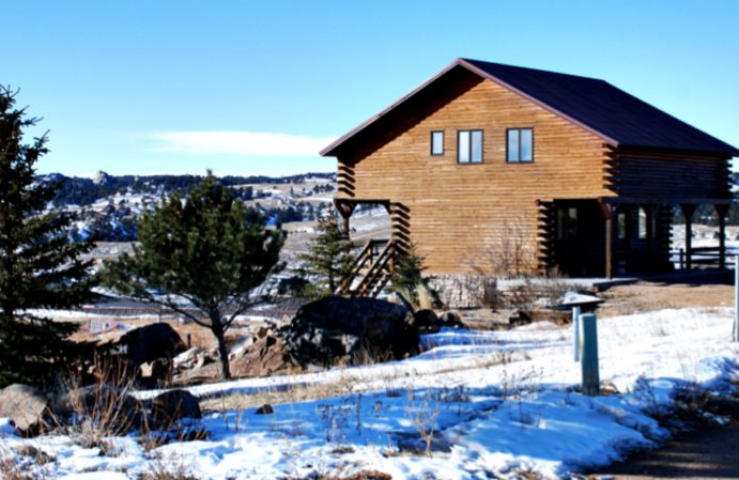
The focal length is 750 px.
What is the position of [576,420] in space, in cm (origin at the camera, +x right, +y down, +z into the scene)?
(208, 181, 751)

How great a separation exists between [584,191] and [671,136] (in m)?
6.14

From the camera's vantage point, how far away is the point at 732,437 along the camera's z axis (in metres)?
7.45

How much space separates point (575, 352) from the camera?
35.1ft

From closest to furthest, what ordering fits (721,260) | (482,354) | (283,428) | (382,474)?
(382,474) → (283,428) → (482,354) → (721,260)

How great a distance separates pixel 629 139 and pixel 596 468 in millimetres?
20440

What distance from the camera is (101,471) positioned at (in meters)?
5.91

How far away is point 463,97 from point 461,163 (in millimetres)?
2379

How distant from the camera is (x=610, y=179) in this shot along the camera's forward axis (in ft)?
81.2

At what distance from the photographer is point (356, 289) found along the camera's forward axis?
27438 millimetres

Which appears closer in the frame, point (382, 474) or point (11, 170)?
point (382, 474)

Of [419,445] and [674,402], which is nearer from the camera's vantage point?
[419,445]

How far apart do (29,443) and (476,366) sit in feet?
22.8

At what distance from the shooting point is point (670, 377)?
9.31 meters

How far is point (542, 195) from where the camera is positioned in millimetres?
26109

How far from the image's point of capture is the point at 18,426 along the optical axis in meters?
6.95

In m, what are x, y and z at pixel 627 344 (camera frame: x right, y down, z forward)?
(4.42, 1.79, 12.80)

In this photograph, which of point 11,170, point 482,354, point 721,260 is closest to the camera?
point 482,354

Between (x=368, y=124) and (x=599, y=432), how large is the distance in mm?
22093

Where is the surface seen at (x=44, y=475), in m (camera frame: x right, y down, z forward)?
(-2.44, 1.76, 5.70)

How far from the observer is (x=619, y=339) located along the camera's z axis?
13.9 metres

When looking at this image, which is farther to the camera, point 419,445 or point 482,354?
point 482,354

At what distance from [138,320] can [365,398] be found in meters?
33.2
